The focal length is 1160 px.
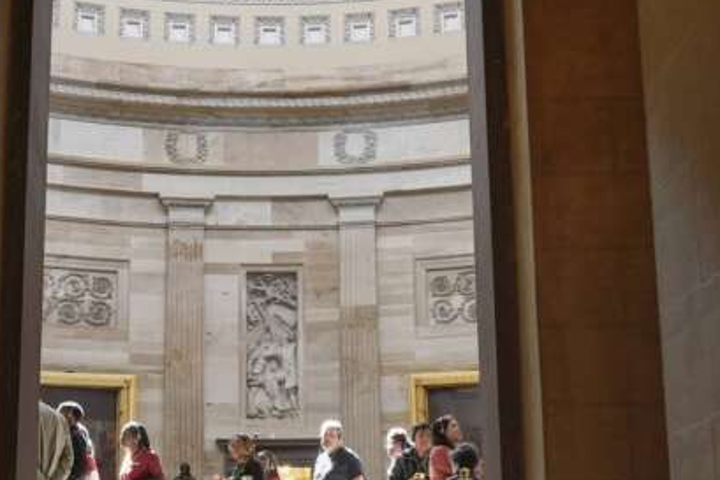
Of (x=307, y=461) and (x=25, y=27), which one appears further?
(x=307, y=461)

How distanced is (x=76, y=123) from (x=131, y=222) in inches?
73.8

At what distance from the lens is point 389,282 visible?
19403 mm

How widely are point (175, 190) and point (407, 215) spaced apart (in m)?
3.93

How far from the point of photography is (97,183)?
19239 mm

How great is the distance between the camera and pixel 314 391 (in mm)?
18820

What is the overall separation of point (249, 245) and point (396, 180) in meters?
2.71

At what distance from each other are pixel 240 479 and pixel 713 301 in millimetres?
7012

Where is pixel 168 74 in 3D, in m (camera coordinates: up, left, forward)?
(2.80, 3.29, 19.93)

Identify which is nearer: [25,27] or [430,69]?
[25,27]

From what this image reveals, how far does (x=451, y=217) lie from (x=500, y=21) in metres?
13.4

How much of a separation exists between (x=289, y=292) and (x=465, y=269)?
2.93m

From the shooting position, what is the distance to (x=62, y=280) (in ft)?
61.2

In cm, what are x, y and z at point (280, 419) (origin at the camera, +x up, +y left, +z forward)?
(-290, 128, 1855)

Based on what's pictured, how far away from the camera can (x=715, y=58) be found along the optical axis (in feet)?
10.6

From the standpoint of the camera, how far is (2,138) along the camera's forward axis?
553cm

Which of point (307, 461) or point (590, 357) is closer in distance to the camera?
point (590, 357)

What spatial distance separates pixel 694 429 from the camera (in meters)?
3.28

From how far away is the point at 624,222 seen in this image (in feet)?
18.2

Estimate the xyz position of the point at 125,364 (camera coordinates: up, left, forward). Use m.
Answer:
(-2.02, 3.81, 18.56)

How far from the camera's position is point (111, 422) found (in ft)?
60.5
